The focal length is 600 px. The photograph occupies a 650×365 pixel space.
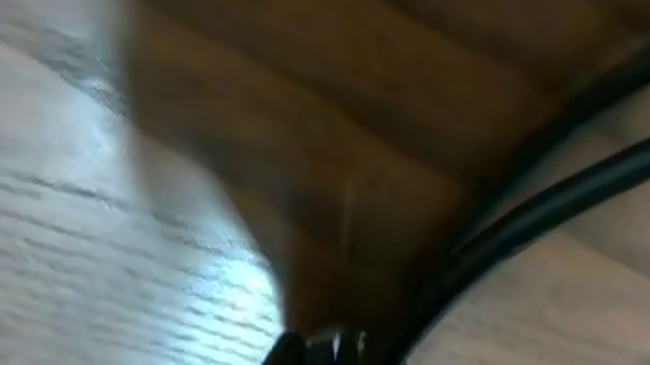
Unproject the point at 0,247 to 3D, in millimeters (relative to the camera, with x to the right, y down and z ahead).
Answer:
(-48, 10, 89)

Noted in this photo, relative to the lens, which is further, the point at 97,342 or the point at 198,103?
the point at 97,342

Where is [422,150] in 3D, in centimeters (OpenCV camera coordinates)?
(1.4, -0.4, 8.2)

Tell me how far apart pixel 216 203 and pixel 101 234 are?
0.018m

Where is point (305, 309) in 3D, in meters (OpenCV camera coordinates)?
(-0.003, 0.020, 0.096)

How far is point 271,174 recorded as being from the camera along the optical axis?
3.28 inches

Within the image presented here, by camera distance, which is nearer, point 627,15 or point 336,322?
point 627,15

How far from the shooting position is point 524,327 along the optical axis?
0.325 feet

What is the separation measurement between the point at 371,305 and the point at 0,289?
0.189ft

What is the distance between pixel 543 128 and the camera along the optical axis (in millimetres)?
80

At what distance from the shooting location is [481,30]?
0.240 feet

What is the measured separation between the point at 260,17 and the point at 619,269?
0.068 metres

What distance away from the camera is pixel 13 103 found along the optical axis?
77mm

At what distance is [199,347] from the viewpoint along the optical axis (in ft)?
0.328

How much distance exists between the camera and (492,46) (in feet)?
0.244

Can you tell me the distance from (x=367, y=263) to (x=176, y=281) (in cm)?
3.0

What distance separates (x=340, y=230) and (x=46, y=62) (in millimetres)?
46

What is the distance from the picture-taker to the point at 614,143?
3.21 inches

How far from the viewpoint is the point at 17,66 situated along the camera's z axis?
7.4 centimetres

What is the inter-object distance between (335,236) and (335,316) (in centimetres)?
1.6

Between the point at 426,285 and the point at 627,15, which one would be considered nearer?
the point at 627,15
